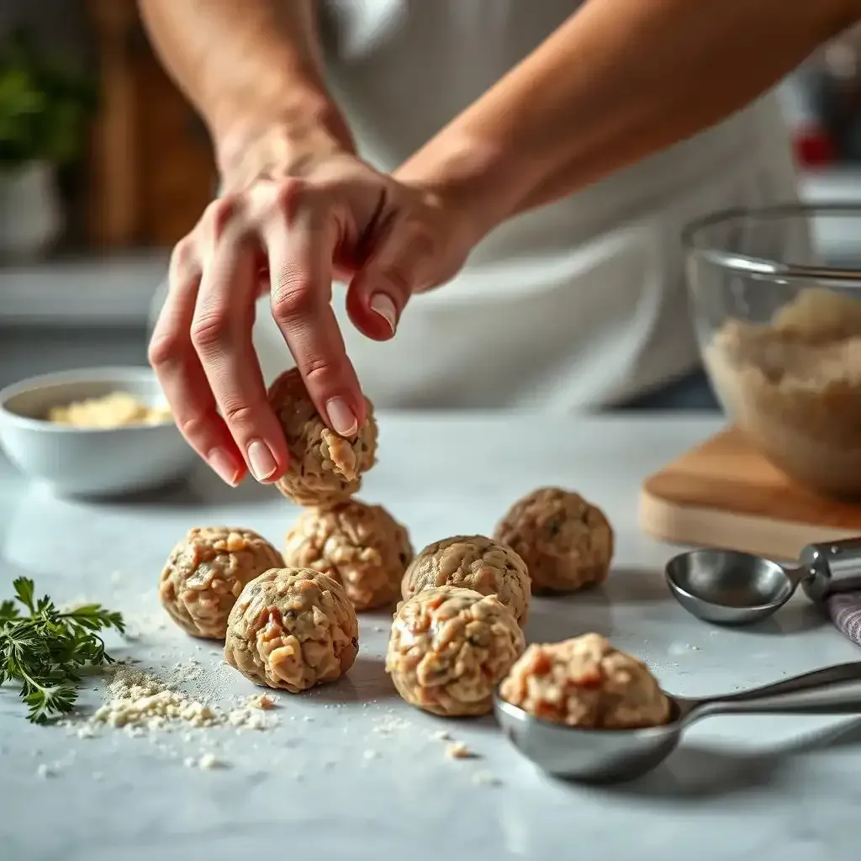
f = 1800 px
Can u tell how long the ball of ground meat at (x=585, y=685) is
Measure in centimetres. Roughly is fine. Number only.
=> 5
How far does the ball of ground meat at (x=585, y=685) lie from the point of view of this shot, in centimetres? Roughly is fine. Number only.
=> 50
